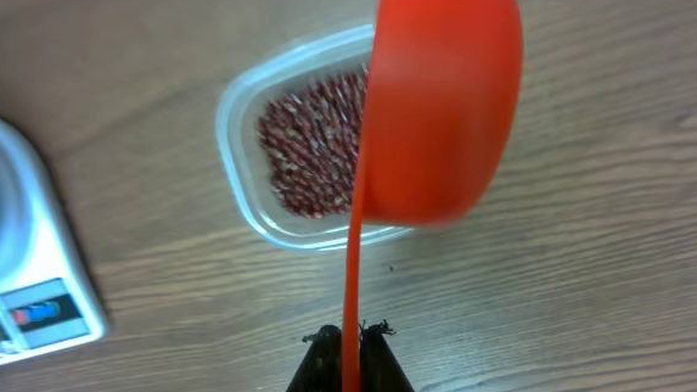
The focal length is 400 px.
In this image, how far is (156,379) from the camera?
35.2 cm

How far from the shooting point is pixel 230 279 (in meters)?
0.330

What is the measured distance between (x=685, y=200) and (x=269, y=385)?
35.5 cm

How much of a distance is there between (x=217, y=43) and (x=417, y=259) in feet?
0.747

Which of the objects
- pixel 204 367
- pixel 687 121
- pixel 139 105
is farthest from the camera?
pixel 204 367

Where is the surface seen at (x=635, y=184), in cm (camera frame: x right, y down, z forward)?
(20.8, -0.8, 27.8)

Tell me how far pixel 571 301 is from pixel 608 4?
0.704ft

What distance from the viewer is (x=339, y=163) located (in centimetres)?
27.5

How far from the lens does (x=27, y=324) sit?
340mm

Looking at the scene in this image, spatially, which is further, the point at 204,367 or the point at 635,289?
the point at 204,367

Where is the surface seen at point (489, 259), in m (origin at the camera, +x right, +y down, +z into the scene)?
(0.109, 0.049, 0.299)

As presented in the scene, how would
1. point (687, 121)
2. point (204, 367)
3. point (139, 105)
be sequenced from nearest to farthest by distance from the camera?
point (687, 121)
point (139, 105)
point (204, 367)

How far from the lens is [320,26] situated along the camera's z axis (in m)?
0.293

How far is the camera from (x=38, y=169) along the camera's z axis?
0.322 meters

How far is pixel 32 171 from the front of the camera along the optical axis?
12.48 inches

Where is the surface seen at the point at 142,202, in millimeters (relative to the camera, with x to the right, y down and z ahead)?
(-171, 6, 331)

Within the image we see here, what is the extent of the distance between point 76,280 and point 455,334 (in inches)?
12.31

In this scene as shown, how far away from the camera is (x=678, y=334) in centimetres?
28.7

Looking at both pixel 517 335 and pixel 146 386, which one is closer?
pixel 517 335

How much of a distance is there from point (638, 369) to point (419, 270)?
0.606 feet

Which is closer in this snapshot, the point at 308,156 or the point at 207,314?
the point at 308,156

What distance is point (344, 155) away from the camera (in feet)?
0.899

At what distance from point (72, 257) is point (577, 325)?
409 mm
